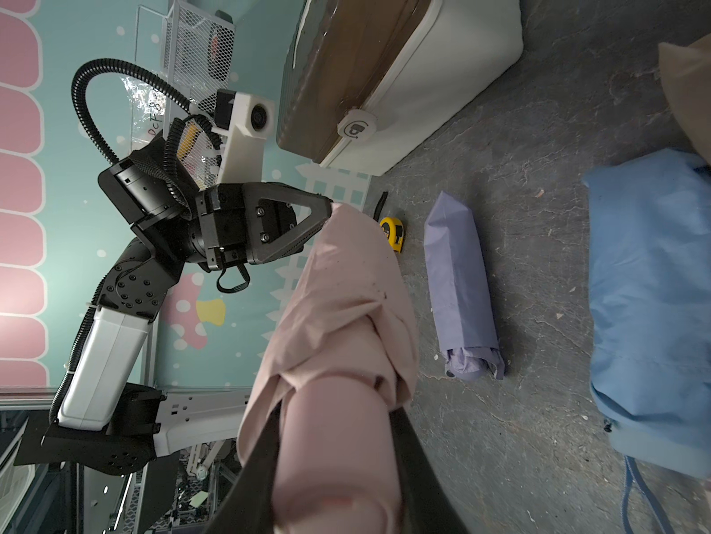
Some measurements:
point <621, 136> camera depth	0.26 m
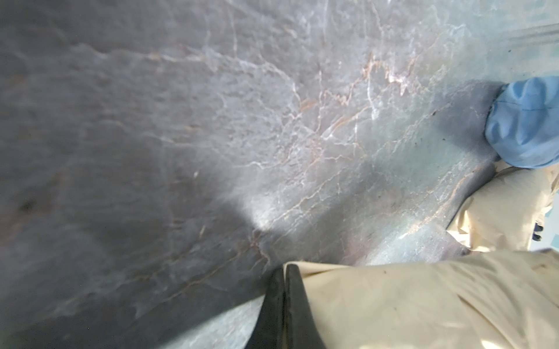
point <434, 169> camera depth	0.16 m
